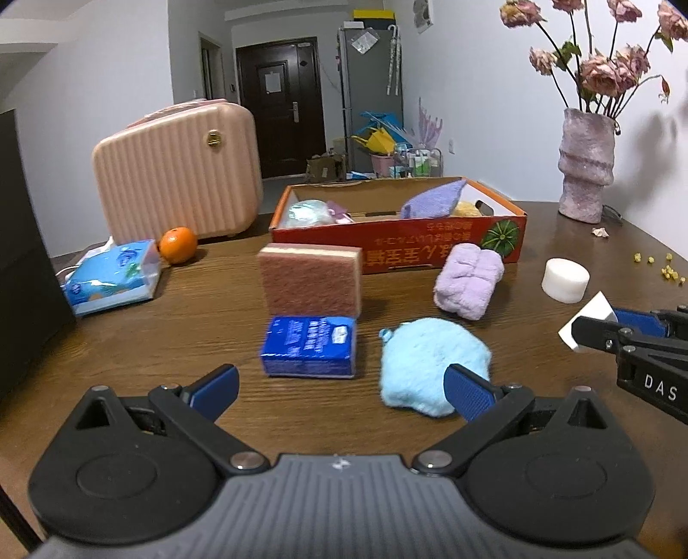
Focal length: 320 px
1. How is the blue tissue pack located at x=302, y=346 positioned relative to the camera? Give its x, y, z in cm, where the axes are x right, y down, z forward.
[-3.2, 4.7, 25.2]
